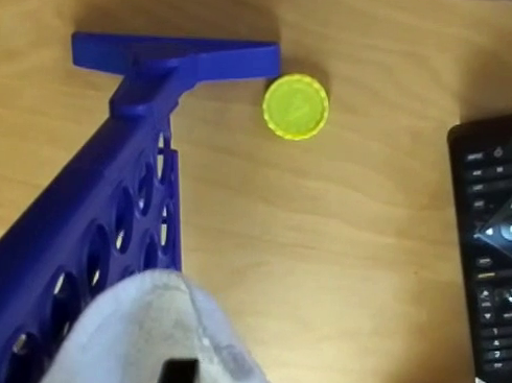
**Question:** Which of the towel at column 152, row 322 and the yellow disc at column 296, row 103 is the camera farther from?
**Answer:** My answer is the yellow disc.

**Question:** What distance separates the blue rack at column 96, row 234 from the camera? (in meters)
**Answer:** I'd say 0.245 meters.

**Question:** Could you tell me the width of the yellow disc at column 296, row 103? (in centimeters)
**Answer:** 3.2 centimeters or so.

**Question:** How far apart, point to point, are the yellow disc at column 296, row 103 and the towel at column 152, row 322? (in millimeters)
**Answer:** I get 208 millimeters.

